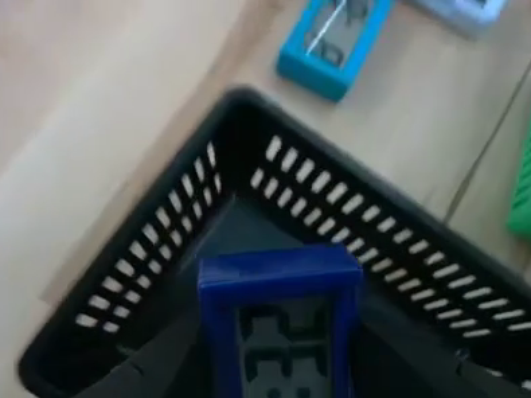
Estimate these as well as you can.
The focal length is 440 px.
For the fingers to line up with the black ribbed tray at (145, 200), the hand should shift 4 cm left.
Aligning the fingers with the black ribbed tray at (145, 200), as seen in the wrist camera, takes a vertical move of 2 cm up.
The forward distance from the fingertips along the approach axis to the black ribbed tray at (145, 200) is 3 cm.
